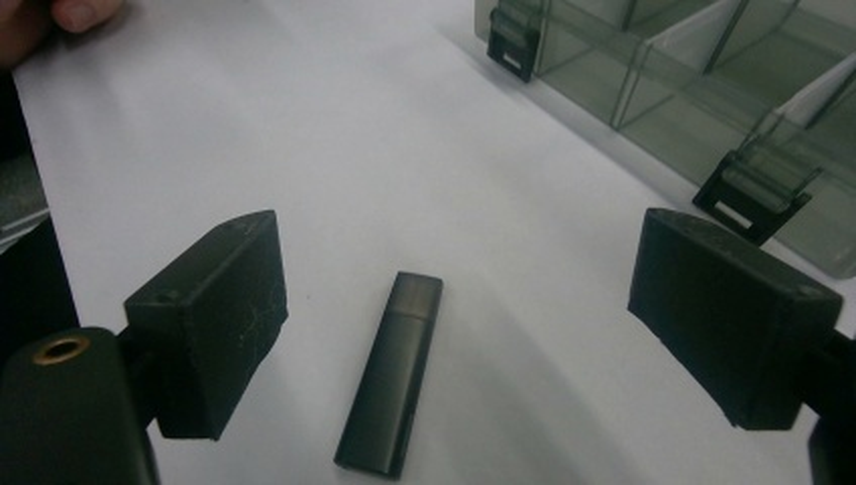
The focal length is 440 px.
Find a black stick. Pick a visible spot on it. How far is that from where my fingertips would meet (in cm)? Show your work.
Where the fingertips would meet: at (462, 267), depth ≈ 11.2 cm
Black stick: at (392, 372), depth ≈ 12.6 cm
Ahead = object depth - fingertip depth = 12.6 - 11.2 = 1.4 cm
Right of the fingertips ≈ -1.9 cm
Down from the fingertips ≈ 3.1 cm
Total distance = sqrt(ahead^2 + right^2 + down^2) = sqrt(1.4^2 + (-1.9)^2 + 3.1^2) = 3.9 cm
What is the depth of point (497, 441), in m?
0.123
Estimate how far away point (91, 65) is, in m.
0.233
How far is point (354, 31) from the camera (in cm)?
24.2
